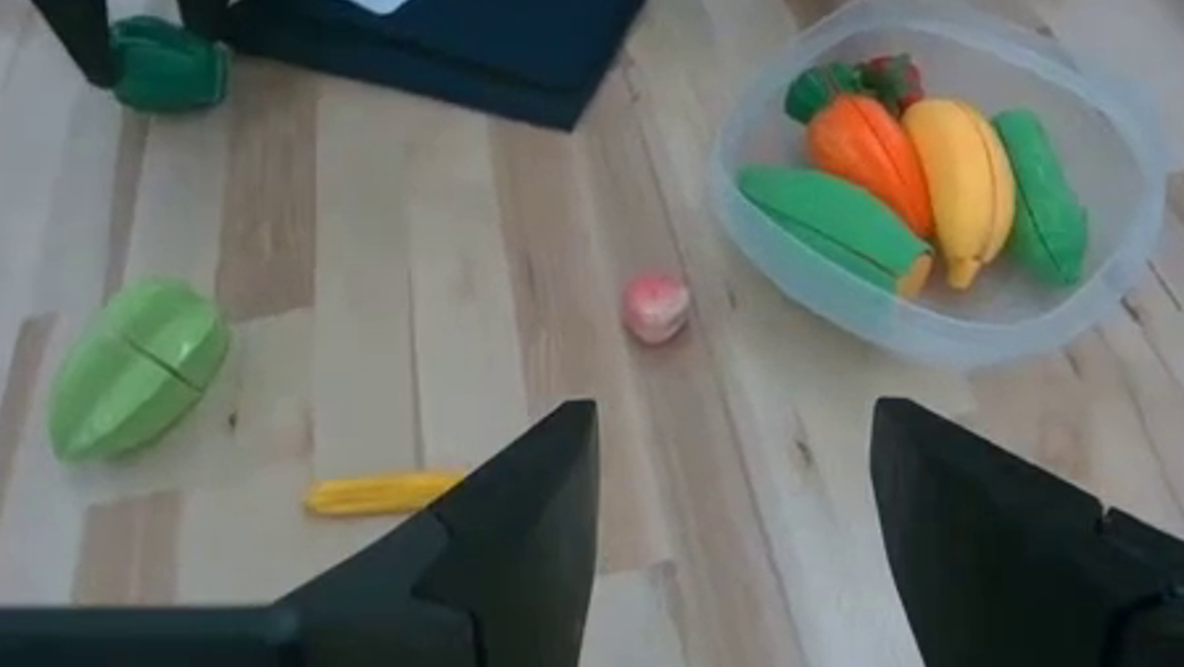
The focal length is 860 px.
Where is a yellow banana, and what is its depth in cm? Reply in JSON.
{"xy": [966, 183], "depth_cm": 35.4}
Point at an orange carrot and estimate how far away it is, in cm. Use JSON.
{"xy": [868, 148], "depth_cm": 36.5}
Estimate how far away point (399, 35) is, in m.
0.470
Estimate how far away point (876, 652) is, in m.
0.292
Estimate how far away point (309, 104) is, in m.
0.459
